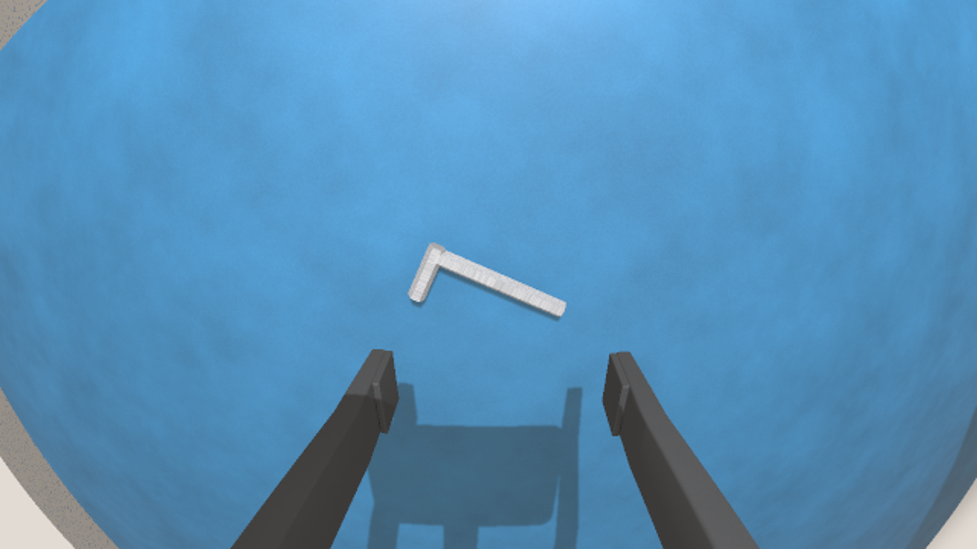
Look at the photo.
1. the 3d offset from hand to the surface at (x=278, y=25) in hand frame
The hand-frame displacement from the fingertips to the surface at (x=278, y=25) is 8.1 centimeters to the left, 11.1 centimeters up and 4.4 centimeters forward.
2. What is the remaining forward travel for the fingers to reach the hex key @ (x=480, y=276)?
The approach-axis offset between the TCP and the hex key @ (x=480, y=276) is 4.2 centimeters.
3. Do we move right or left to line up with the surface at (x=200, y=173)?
Relative to the gripper, the surface at (x=200, y=173) is on the left.
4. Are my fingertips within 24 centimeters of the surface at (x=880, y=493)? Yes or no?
No.
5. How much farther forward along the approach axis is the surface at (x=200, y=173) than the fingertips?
The along-axis distance from the fingertips to the surface at (x=200, y=173) works out to 4.3 centimeters.
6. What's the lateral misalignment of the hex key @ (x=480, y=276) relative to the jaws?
The TCP must translate sideways to align with the hex key @ (x=480, y=276), by 0.8 centimeters to the left.
